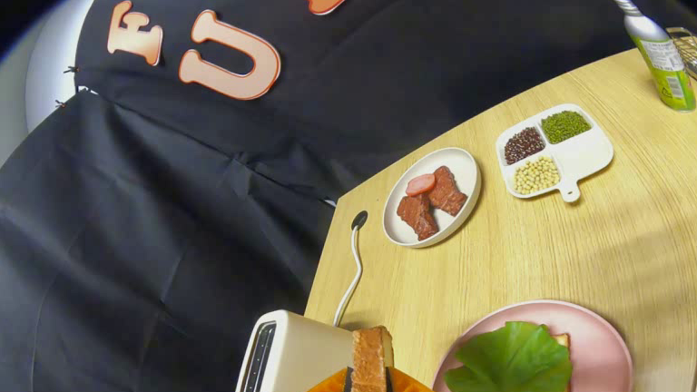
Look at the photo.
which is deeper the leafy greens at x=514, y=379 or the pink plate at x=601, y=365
leafy greens

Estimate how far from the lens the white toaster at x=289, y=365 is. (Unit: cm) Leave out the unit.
28.2

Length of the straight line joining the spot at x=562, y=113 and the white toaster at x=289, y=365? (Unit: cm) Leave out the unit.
54.6

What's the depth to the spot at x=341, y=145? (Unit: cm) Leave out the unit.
94.6

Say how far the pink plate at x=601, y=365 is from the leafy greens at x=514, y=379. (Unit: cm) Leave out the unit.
8.3

